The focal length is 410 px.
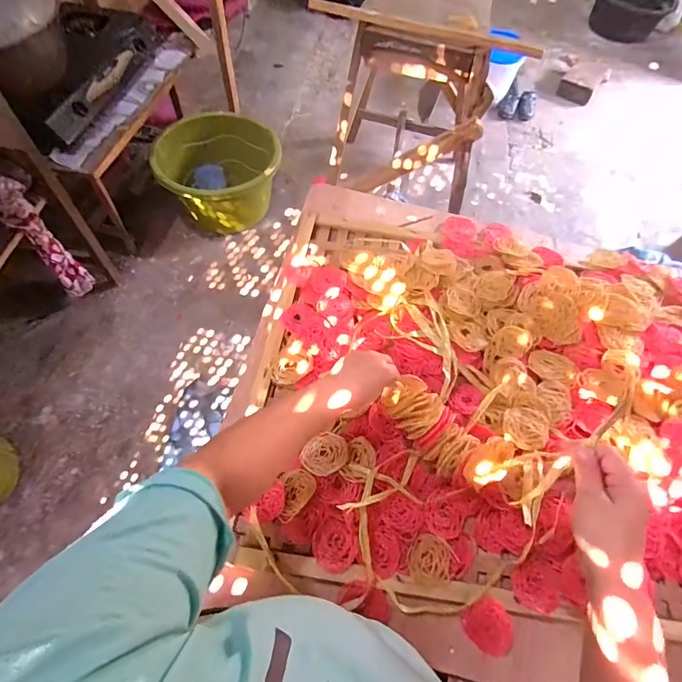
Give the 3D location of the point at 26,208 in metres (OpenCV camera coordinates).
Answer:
(-0.897, -0.376, 1.166)

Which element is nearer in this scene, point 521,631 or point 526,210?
point 521,631

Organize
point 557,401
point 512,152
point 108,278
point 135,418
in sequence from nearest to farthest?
point 557,401, point 135,418, point 108,278, point 512,152

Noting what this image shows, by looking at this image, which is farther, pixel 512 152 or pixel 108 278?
pixel 512 152

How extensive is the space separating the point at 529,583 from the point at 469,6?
4.638ft

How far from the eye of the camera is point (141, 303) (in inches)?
64.14

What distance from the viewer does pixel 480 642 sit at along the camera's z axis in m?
0.516

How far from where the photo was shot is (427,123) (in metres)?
2.050

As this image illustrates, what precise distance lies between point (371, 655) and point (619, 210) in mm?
2418

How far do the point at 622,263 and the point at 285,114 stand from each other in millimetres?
2036

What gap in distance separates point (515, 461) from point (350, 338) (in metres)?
0.303

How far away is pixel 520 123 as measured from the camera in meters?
2.358

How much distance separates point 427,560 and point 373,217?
61.6 centimetres

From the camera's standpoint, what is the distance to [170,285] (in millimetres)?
1651

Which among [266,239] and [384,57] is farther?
[266,239]

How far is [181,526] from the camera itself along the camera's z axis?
314mm

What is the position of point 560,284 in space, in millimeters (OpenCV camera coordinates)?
(383, -98, 713)

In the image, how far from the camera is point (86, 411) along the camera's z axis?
1412 millimetres

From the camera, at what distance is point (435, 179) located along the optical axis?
6.881ft

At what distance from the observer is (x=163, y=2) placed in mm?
1801

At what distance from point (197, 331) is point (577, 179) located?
205.3 centimetres

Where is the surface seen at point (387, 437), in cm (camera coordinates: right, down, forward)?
(6.8, 14.3, 60.5)

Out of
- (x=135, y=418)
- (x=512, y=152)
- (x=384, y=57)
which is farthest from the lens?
(x=512, y=152)
